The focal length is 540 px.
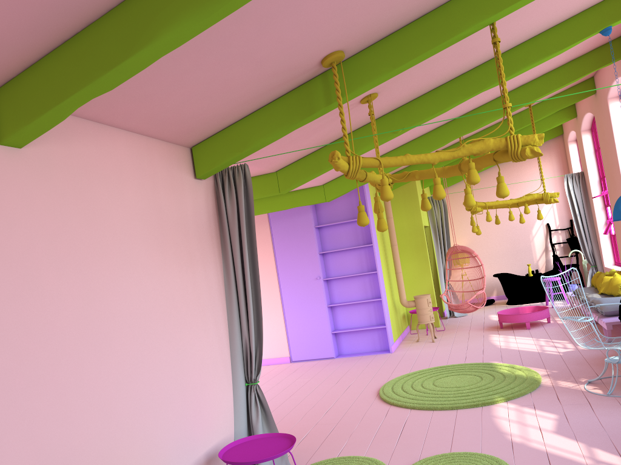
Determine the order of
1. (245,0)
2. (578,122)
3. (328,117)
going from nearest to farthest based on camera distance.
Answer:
(245,0), (328,117), (578,122)

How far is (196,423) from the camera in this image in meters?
4.16

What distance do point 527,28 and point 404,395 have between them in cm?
418

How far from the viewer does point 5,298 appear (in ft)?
8.93

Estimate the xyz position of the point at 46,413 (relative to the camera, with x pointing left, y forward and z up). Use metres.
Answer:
(1.40, 2.85, -0.93)

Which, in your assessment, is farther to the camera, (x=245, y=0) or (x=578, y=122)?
(x=578, y=122)

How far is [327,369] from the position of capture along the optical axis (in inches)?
341

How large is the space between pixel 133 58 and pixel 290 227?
23.2 feet

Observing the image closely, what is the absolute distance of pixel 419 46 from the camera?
13.5 feet

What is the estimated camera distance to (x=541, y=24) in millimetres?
5450

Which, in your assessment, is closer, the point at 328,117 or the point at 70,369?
the point at 70,369

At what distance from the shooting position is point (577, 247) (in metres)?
12.9

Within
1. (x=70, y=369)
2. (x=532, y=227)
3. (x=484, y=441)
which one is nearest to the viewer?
(x=70, y=369)

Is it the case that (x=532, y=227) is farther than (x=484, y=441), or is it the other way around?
(x=532, y=227)

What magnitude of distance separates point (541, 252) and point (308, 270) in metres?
6.95

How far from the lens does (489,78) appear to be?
5.88m

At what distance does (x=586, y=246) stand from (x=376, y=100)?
782 cm

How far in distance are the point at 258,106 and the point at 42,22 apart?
2155 mm

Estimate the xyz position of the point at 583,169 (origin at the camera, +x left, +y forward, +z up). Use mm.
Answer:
(-5772, 11362, 1470)

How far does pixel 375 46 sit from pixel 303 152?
89.3 inches

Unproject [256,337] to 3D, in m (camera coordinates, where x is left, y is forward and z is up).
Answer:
(0.50, 5.00, -0.92)

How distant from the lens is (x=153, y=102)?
12.1 ft

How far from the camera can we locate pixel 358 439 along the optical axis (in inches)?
205
